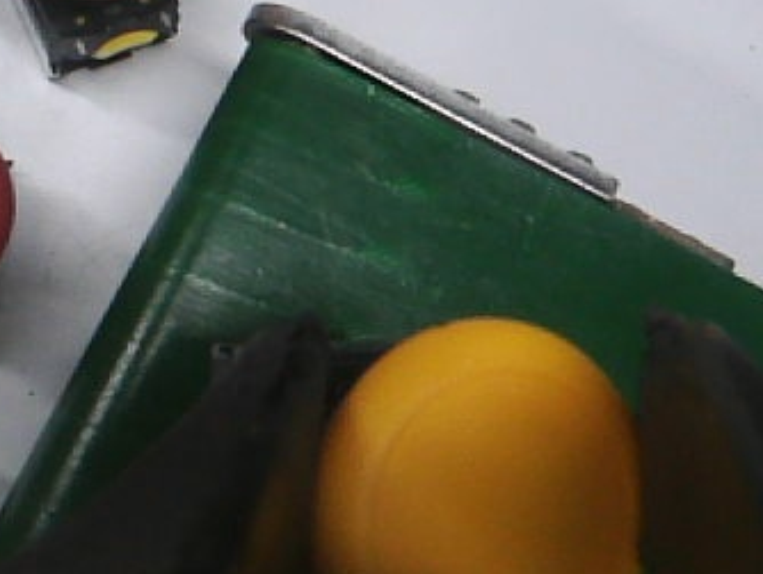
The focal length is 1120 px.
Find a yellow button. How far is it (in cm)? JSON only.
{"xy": [478, 474], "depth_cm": 11.4}
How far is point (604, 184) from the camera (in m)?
0.231
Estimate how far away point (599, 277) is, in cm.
22.8
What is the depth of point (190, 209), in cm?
20.5
